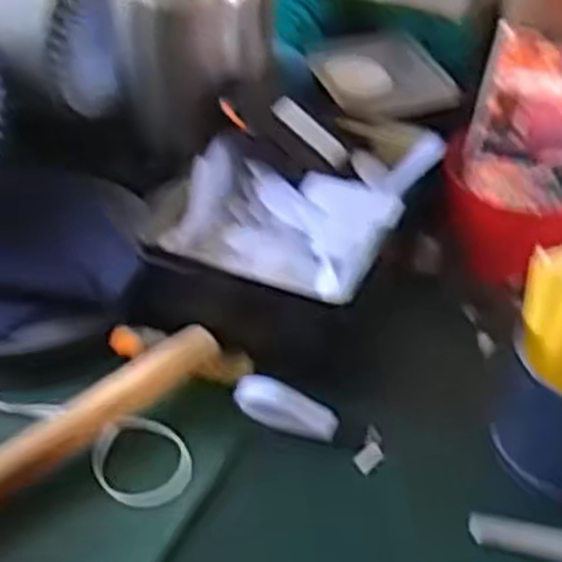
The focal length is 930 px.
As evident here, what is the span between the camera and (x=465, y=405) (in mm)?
572

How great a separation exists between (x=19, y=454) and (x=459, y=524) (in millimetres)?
243

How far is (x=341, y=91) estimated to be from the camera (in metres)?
0.801

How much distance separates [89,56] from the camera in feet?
2.497

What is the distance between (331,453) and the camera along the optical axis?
1.772ft

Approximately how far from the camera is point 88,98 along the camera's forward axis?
77.5 cm

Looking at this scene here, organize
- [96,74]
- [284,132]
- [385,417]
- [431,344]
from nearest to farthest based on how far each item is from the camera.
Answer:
[385,417] → [431,344] → [284,132] → [96,74]

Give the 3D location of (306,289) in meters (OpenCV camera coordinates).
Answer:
(0.015, 0.005, 0.548)

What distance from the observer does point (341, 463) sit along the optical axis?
1.751 feet

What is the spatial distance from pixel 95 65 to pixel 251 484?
0.405 meters

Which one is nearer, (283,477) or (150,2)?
(283,477)

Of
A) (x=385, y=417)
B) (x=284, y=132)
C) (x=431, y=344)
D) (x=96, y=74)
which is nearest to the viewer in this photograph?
(x=385, y=417)

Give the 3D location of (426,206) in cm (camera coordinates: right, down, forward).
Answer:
(10.3, -5.3, 68.1)

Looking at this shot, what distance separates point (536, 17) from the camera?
0.764m

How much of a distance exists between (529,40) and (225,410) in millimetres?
362

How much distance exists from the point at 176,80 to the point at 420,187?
0.217 meters

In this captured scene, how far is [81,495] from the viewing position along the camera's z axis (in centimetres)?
50.4

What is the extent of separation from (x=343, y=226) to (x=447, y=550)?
228 millimetres

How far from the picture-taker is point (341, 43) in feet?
2.983

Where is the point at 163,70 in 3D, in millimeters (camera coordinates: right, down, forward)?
(-92, -164, 741)

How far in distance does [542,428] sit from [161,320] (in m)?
0.240

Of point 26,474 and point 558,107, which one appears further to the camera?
point 558,107

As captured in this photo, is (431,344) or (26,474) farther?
(431,344)
